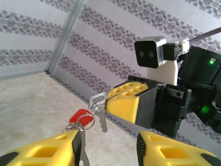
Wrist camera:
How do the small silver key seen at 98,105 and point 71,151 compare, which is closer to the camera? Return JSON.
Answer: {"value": "point 71,151"}
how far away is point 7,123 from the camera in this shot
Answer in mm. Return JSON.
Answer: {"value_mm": 399}
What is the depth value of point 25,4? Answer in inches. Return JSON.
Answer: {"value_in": 19.1}
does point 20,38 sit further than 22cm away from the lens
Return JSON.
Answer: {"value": true}
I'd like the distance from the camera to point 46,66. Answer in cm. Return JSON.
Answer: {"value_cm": 79.1}
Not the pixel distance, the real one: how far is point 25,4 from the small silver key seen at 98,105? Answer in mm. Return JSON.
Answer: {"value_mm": 504}
